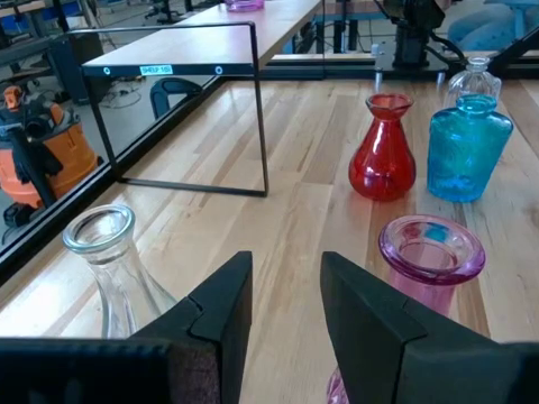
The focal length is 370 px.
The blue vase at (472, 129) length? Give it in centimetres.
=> 10.4 cm
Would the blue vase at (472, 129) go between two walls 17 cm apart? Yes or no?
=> yes
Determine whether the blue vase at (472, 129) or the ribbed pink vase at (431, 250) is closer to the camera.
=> the ribbed pink vase
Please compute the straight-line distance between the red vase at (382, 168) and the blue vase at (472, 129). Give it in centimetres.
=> 8.6 cm
